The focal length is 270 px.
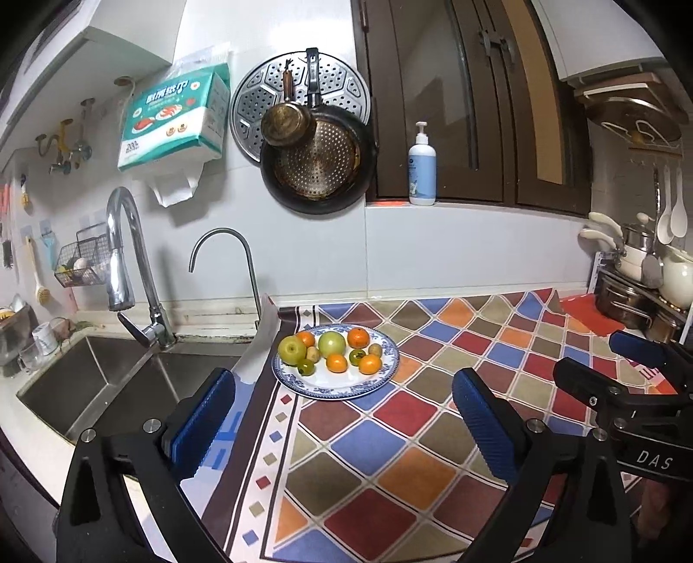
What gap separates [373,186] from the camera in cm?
57.1

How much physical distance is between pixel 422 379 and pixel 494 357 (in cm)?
15.5

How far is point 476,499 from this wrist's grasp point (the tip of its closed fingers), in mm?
241

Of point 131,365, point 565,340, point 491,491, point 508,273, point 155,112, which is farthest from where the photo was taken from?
point 508,273

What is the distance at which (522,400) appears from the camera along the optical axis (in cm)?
31.6

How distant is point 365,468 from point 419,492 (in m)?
0.069

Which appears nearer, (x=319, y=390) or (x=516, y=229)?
(x=319, y=390)

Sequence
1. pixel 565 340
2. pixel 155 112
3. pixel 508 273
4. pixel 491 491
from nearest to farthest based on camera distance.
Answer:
pixel 491 491
pixel 155 112
pixel 565 340
pixel 508 273

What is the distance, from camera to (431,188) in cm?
51.6

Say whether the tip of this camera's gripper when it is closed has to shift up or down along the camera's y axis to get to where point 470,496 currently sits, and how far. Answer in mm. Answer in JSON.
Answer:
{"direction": "down", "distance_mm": 182}

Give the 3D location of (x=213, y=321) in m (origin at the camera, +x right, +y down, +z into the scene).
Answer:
(-0.322, 0.067, 0.605)

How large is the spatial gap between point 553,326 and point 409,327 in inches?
14.56

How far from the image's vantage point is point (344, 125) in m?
0.418

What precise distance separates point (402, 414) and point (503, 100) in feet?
2.507

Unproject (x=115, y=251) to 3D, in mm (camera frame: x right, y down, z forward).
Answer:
(-338, -63, 285)

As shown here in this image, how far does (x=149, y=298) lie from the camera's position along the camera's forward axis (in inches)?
19.40

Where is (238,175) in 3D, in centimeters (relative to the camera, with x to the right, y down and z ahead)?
(-22.4, -25.3, 49.5)

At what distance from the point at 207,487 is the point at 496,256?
0.706m

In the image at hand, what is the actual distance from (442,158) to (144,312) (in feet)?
2.942

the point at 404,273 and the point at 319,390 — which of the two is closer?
the point at 319,390

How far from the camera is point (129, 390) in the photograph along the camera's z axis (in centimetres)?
38.8

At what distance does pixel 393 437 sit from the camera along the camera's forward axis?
29.8 centimetres

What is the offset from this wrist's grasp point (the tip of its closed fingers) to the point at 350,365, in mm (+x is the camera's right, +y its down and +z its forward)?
(13, 87, 315)

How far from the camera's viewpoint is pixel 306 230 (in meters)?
0.545

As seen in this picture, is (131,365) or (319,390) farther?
(131,365)

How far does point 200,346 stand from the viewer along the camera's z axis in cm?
54.8

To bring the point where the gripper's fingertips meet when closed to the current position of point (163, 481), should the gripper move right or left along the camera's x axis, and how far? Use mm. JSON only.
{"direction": "left", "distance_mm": 44}
